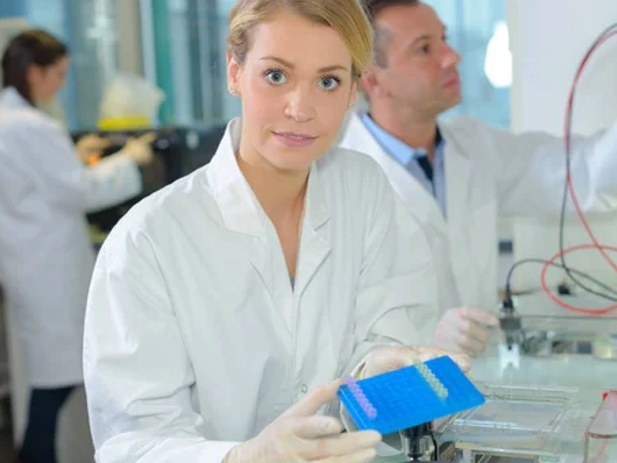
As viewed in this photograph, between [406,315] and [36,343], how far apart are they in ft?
5.33

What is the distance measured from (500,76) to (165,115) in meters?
1.99

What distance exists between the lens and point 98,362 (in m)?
1.11

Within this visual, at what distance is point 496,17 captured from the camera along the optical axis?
3.10m

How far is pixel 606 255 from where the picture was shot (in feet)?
5.70

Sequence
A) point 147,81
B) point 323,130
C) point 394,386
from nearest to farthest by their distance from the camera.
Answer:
point 394,386, point 323,130, point 147,81

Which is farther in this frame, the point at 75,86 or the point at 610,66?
the point at 75,86

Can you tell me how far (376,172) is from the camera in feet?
4.79

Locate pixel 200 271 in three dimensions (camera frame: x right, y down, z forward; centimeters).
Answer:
(-13, 5, 120)

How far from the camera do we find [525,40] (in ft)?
5.87

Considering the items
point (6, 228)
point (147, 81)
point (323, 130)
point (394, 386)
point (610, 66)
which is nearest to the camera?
point (394, 386)

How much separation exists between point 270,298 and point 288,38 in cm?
33

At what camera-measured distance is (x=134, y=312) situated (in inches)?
44.1

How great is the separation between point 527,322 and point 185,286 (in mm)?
572

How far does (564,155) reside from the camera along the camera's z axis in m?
1.81

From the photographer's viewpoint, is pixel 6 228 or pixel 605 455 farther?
pixel 6 228

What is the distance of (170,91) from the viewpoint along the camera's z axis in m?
3.76

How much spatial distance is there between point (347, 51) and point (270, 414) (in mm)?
472

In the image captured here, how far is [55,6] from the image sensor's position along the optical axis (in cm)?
387

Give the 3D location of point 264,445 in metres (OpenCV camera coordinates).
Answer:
(-0.04, 0.21, 0.93)

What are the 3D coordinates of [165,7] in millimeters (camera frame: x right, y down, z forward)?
(-553, -866, 3742)

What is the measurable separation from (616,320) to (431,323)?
0.27 metres
